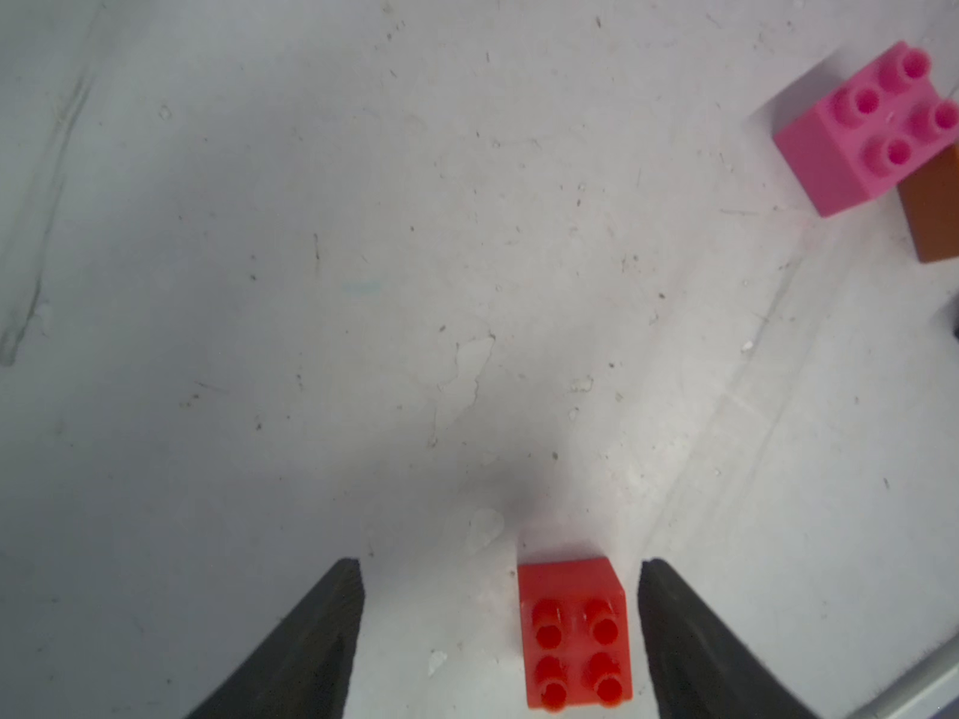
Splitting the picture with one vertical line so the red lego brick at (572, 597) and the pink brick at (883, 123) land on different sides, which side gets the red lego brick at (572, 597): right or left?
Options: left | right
left

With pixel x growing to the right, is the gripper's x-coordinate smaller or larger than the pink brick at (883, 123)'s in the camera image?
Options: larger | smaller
smaller

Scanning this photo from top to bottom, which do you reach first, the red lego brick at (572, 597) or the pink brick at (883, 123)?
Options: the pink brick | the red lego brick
the pink brick

